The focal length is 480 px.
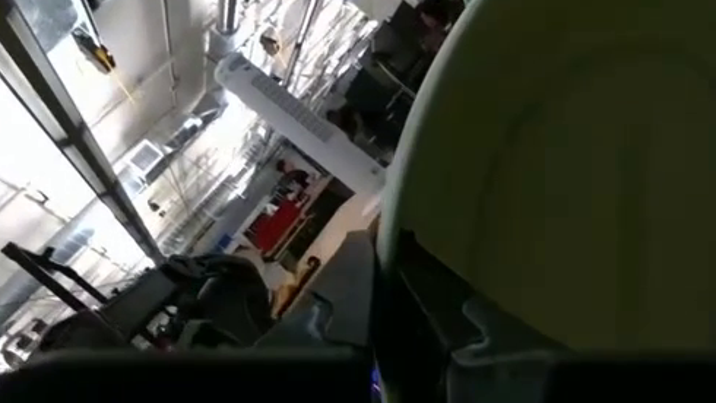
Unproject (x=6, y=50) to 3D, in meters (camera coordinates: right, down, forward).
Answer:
(-1.400, -0.601, 1.771)

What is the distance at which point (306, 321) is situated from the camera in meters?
0.065

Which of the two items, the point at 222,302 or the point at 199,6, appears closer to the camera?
the point at 222,302

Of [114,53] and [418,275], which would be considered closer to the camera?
[418,275]

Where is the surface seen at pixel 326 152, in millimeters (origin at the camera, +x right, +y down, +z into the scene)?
(-135, -208, 1992)

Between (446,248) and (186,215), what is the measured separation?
15.890 ft

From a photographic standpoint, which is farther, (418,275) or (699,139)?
(699,139)

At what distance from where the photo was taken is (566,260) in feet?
0.471

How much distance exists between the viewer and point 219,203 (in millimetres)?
4703

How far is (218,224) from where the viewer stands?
15.380 feet

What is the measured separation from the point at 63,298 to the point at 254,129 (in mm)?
3153

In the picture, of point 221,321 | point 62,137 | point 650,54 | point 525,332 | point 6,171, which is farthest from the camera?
point 6,171

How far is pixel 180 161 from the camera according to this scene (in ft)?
15.218

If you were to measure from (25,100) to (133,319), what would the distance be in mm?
2200

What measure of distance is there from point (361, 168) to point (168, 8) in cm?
273.4

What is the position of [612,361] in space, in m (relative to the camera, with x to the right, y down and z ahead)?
(0.019, 0.012, 0.037)

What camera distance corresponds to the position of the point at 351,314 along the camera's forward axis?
6.7 cm

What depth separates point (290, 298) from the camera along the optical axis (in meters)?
2.013

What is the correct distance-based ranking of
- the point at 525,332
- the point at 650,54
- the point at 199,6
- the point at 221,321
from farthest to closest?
the point at 199,6 > the point at 221,321 > the point at 650,54 > the point at 525,332

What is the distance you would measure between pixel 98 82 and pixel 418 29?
2482mm

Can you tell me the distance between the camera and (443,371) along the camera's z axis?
0.065 metres

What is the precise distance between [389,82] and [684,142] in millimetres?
3795

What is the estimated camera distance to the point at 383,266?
8.9 centimetres
